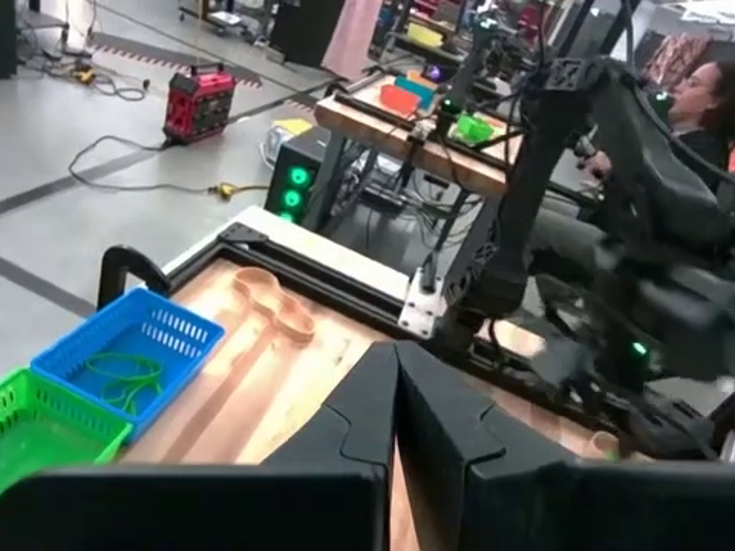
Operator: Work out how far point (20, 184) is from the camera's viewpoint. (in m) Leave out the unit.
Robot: 2.134
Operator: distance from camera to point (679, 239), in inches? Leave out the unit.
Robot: 16.3
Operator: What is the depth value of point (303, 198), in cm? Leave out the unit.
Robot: 228.9
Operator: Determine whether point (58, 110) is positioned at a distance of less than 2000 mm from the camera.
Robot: No
